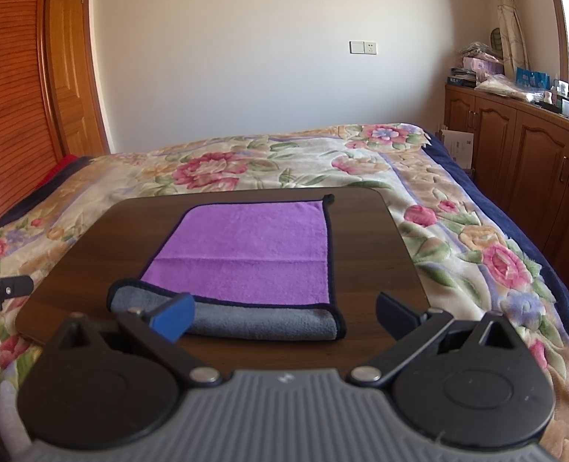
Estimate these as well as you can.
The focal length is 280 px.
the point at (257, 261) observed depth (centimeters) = 40.1
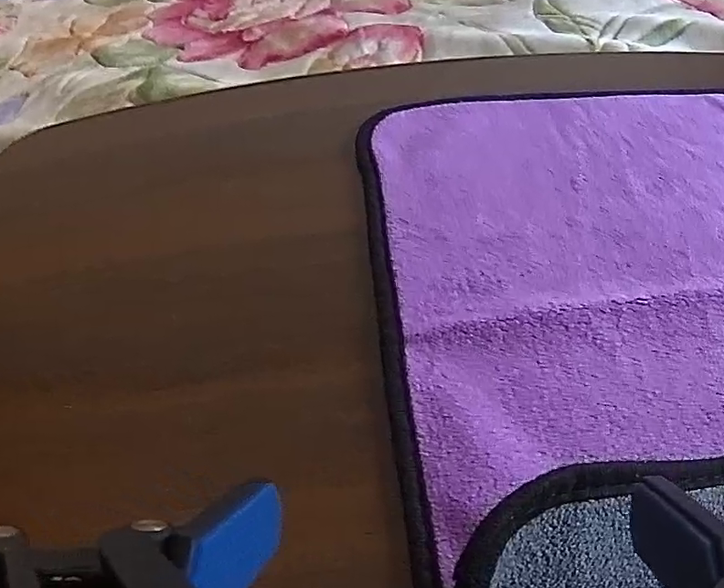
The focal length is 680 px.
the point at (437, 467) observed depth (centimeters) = 22.1
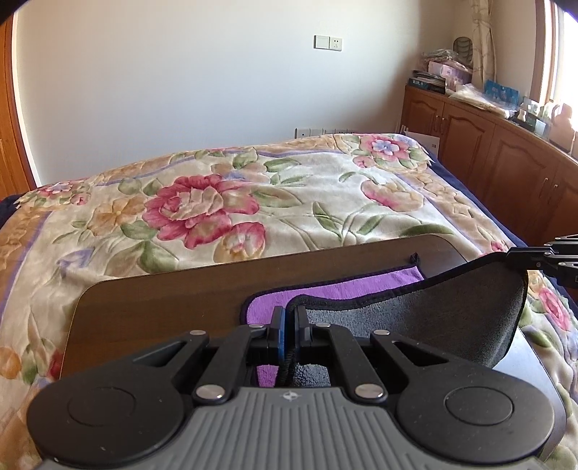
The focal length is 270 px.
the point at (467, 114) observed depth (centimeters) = 106.1
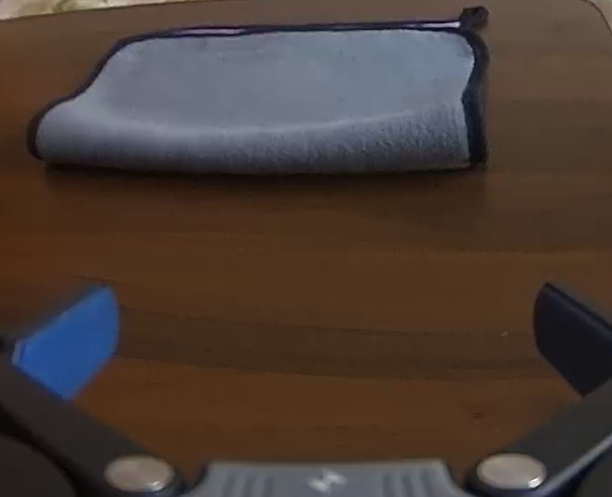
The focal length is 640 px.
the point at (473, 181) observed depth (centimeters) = 35.3
